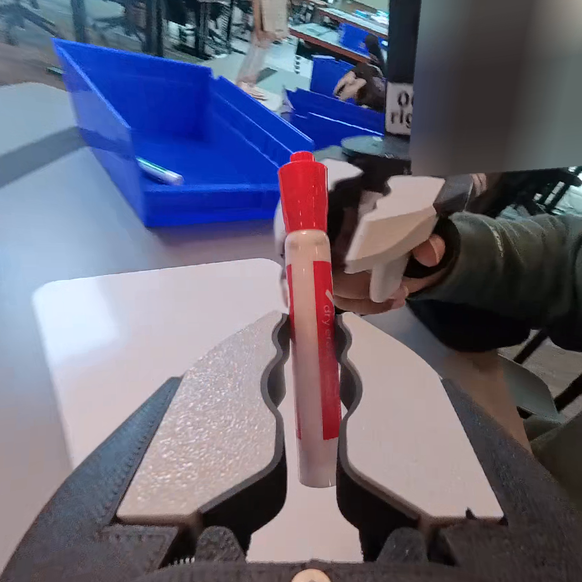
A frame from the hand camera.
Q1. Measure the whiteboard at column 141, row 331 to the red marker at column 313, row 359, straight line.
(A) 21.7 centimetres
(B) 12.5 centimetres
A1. (A) 21.7 centimetres

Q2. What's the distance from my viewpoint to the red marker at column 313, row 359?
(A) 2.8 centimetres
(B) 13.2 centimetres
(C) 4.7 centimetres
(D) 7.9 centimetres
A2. (B) 13.2 centimetres

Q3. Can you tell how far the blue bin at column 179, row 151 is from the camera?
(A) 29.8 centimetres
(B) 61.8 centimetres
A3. (B) 61.8 centimetres

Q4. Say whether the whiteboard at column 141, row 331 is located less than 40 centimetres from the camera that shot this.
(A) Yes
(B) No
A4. (A) Yes

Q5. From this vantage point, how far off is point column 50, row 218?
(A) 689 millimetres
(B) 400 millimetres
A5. (B) 400 millimetres

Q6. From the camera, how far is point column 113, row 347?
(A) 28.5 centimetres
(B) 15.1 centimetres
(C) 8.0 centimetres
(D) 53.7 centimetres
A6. (A) 28.5 centimetres

